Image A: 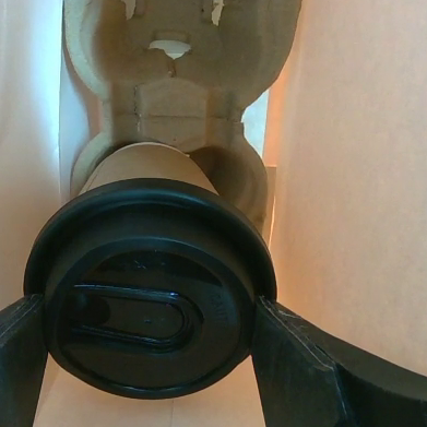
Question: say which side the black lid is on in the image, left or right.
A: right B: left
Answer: B

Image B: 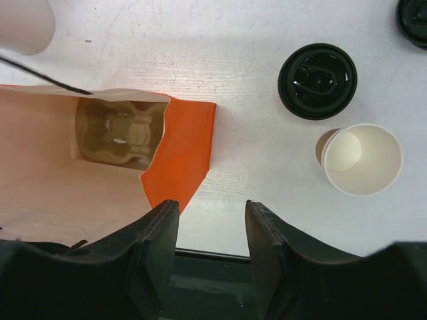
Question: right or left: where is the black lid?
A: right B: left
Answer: A

